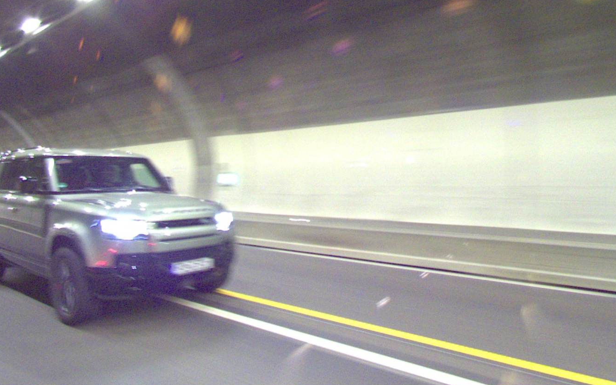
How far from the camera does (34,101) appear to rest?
25597 millimetres

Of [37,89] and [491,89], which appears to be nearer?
[491,89]

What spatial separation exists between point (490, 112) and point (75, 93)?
19.7m

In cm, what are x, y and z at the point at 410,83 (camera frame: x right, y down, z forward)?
(279, -289, 1256)

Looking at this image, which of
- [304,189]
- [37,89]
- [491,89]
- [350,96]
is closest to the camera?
[491,89]

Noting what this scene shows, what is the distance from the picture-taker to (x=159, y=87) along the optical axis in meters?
18.6

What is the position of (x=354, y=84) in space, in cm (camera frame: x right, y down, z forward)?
(138, -310, 1364)

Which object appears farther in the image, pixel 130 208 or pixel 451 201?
pixel 451 201

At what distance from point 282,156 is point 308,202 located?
2.06 meters

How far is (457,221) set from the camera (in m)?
12.4

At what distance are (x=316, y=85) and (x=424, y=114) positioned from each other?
3519mm

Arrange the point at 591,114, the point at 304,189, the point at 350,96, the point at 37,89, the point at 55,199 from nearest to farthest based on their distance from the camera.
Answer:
the point at 55,199
the point at 591,114
the point at 350,96
the point at 304,189
the point at 37,89

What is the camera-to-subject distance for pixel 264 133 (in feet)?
55.2

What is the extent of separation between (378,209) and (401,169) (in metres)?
1.36

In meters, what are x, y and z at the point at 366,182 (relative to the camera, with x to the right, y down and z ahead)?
(1.82, -0.32, 14.42)

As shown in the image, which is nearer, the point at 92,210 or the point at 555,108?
the point at 92,210

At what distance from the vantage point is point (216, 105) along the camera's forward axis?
17617 mm

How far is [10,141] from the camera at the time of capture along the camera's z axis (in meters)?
33.3

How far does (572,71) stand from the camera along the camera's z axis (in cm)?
1030

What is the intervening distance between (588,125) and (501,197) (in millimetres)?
2492

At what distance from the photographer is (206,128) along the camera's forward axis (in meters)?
18.8

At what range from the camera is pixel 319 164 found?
15.6m

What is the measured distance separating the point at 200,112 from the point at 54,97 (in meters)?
10.9
